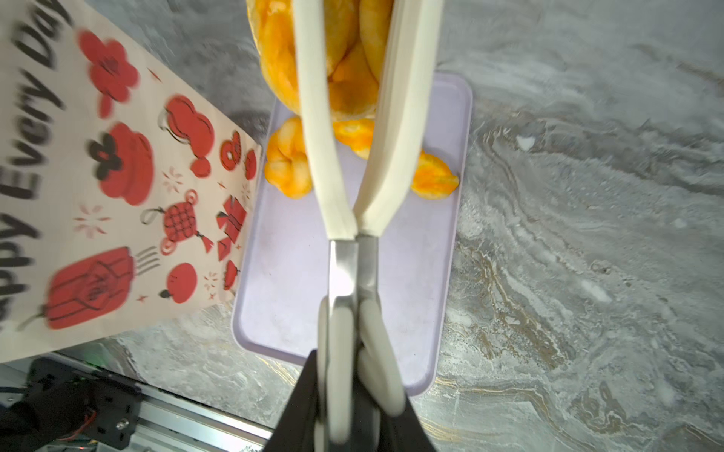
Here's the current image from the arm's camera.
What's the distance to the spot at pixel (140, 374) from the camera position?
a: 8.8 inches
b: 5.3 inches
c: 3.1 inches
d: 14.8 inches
d

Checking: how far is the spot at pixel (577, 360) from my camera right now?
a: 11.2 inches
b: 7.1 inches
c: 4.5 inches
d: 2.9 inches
a

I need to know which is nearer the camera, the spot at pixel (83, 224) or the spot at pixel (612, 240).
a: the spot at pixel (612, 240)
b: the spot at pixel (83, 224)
b

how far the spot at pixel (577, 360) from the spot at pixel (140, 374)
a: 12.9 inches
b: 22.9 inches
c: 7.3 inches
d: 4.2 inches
b

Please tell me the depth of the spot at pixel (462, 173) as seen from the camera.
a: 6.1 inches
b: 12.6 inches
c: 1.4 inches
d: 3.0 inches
b

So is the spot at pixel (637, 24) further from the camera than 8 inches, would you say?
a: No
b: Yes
b

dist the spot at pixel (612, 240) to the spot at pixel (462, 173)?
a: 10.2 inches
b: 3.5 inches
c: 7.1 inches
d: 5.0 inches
c

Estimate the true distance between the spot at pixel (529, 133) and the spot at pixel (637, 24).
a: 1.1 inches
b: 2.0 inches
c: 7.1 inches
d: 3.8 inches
c

